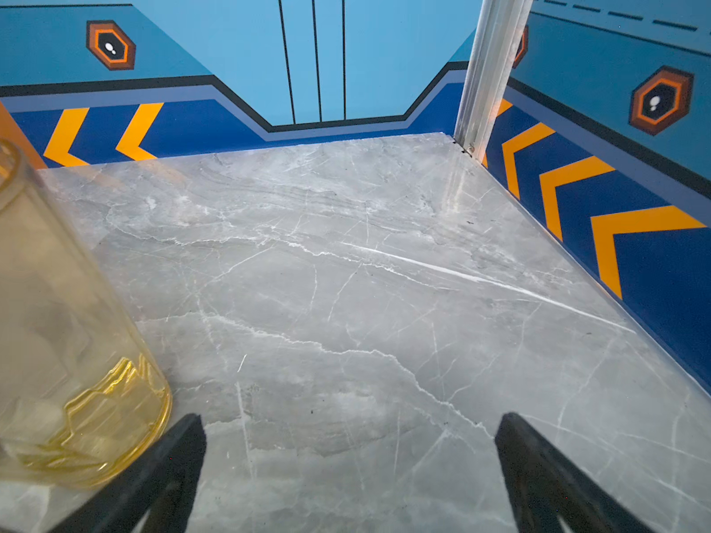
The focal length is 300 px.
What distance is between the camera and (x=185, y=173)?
35.6cm

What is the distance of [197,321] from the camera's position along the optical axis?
0.721 ft

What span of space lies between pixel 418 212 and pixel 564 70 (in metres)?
0.21

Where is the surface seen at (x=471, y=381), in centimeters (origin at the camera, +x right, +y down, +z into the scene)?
(7.4, 6.8, 19.3)

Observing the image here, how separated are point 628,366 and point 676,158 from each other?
0.16 meters

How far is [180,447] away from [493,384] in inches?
6.90

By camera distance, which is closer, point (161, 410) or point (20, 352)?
point (20, 352)

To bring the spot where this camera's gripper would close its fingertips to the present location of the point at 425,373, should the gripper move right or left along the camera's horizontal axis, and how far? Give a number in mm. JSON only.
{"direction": "right", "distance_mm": 46}

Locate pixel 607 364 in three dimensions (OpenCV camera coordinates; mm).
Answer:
(168, 61, 201)

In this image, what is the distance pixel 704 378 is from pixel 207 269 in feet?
1.36

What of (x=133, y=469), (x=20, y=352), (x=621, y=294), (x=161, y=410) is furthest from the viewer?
(x=621, y=294)

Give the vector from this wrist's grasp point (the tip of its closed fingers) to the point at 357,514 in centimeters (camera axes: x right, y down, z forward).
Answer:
(0.2, 6.5, 5.3)

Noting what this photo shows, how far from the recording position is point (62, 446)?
124mm

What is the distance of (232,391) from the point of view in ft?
0.61

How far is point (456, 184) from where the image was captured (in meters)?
0.35

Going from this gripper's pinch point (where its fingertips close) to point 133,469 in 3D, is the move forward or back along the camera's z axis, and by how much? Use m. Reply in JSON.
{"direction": "back", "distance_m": 0.025}

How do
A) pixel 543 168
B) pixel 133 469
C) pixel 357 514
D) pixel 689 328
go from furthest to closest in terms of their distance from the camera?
pixel 543 168 > pixel 689 328 > pixel 357 514 > pixel 133 469

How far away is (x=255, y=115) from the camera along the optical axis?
400 millimetres

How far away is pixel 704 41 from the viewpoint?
0.690 feet

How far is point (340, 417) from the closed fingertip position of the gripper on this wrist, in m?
0.09

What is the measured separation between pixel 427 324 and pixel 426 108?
1.152 feet

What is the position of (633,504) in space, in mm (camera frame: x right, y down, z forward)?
(139, 111, 153)

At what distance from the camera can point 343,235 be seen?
0.28m

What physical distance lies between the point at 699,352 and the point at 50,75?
0.68m

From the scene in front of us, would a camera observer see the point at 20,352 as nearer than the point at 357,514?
Yes

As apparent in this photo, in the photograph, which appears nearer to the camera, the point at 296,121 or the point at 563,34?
the point at 563,34

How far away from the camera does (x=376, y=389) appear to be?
188mm
